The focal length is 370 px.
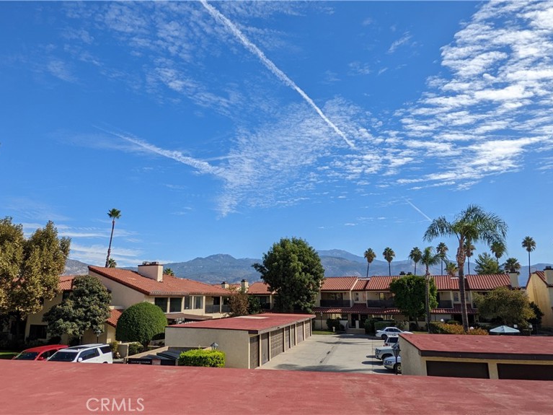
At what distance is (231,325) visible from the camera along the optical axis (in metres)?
27.2

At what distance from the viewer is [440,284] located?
5920cm

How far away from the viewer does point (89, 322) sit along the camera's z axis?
31.5 m

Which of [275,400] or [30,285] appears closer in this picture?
[275,400]

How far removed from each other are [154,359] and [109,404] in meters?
17.4

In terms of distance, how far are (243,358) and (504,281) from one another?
4950 centimetres

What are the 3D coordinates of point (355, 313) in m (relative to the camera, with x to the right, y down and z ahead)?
(12.21, 16.55, 59.05)

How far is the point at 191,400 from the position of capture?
653 cm

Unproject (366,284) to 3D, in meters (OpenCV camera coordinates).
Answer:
(14.95, 12.99, 63.70)

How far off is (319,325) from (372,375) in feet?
173

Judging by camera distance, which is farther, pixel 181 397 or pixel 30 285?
pixel 30 285

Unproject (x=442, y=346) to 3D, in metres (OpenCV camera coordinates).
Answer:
(7.58, 6.42, 17.70)

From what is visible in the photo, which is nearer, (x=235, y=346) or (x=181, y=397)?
(x=181, y=397)

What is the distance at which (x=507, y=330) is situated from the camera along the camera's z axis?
35228mm

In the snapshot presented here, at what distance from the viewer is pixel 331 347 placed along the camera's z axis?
39.6 metres

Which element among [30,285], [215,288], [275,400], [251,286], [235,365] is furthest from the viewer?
[251,286]

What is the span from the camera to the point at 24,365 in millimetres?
9810

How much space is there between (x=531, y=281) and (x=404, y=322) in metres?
22.4

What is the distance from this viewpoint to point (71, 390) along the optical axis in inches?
286

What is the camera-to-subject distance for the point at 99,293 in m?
33.7

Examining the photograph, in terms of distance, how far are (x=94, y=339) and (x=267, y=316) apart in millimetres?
17007

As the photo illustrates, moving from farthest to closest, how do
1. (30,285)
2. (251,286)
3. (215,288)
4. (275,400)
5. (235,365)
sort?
(251,286) > (215,288) > (30,285) > (235,365) > (275,400)

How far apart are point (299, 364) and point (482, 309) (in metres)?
29.3
